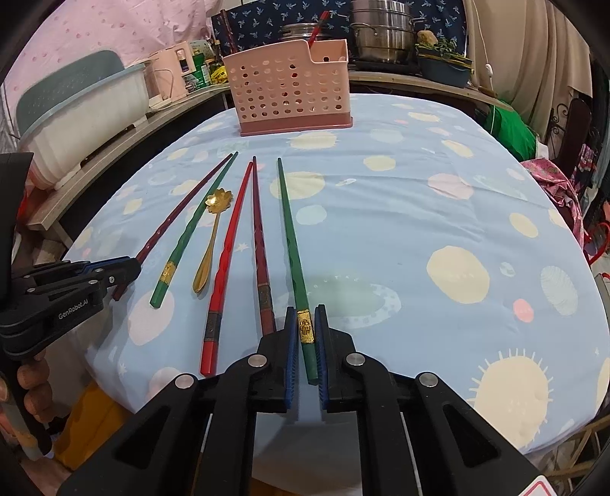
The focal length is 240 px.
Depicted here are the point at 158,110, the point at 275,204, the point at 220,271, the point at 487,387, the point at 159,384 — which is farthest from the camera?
the point at 158,110

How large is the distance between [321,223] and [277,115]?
238 millimetres

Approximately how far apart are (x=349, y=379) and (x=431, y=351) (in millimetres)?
66

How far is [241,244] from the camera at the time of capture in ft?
0.58

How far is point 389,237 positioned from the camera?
0.16 meters

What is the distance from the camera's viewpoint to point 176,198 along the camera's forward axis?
9.58 inches

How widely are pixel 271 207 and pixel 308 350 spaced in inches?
5.12

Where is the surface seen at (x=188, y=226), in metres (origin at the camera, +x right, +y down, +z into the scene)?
(-0.108, -0.027, 0.196)

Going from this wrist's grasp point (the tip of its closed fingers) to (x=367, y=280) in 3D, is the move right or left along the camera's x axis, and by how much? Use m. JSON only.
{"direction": "right", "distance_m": 0.036}

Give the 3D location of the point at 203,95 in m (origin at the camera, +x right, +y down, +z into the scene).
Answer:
(-0.309, -0.480, 0.538)

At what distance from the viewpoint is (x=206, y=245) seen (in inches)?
7.13

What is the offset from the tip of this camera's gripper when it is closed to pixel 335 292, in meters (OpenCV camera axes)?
(0.016, -0.015, 0.009)

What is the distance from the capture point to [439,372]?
0.318ft

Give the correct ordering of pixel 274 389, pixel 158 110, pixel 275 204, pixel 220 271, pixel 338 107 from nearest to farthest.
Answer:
pixel 274 389 < pixel 220 271 < pixel 275 204 < pixel 338 107 < pixel 158 110

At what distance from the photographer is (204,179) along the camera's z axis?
0.851 ft

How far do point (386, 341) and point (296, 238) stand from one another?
0.316 feet

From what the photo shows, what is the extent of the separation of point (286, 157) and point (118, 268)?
0.22m

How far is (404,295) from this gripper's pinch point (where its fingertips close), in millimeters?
58

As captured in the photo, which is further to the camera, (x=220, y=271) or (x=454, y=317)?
(x=220, y=271)

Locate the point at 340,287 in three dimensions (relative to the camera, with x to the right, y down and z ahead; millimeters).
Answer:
(20, 19, 140)

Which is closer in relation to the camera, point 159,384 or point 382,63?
point 159,384

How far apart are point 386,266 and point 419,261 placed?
0.079ft

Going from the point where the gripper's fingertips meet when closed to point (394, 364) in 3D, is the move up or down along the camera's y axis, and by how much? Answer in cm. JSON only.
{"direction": "down", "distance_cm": 1.8}

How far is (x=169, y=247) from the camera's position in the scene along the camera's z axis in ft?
0.62

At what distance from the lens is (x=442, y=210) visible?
172 millimetres

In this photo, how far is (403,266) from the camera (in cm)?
14.3

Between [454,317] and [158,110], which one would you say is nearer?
[454,317]
